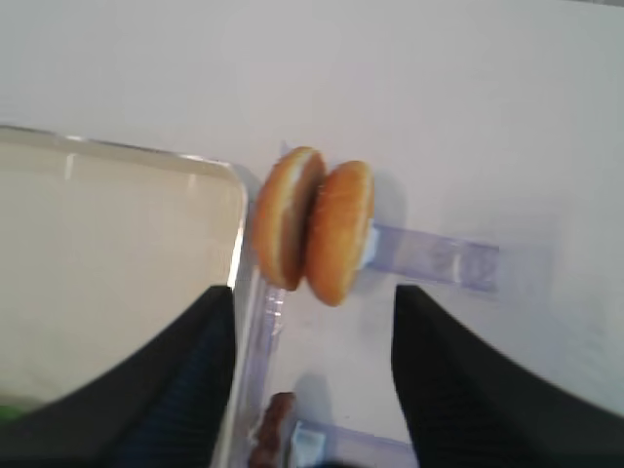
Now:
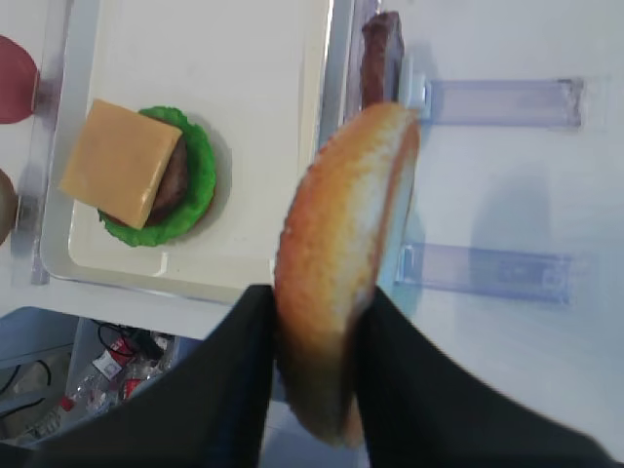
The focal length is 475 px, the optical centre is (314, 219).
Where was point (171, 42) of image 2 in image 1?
[33, 315]
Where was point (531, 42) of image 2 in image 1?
hidden
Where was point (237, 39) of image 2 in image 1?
[113, 329]
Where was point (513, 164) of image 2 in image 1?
out of view
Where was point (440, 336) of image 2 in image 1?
out of view
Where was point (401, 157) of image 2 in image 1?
moved
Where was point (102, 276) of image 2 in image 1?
out of view
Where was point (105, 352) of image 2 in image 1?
out of view
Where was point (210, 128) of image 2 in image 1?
hidden
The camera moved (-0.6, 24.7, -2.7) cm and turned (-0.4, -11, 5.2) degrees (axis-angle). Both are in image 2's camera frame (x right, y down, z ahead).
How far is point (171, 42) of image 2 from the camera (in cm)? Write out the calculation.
In image 1: (33, 315)
Lens distortion: small
Corrected for the turn = (33, 315) rotated by (0.4, 11, -5.2) degrees = (153, 323)
Shift in y = 323 − 42 = 281 px
Pixels from centre = 323 − 219 = 104 px
Depth = (focal length × move down − pixels from centre × move ahead) ÷ shift = (475 × 24.7 − 104 × (-2.7)) ÷ 281 = (11732.5 − (-280.8)) ÷ 281 = 12013.3 ÷ 281 = 42.8 cm
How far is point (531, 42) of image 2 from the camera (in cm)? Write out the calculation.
In image 1: hidden, so can't triangulate
Depth by eye ≈ 34.4 cm
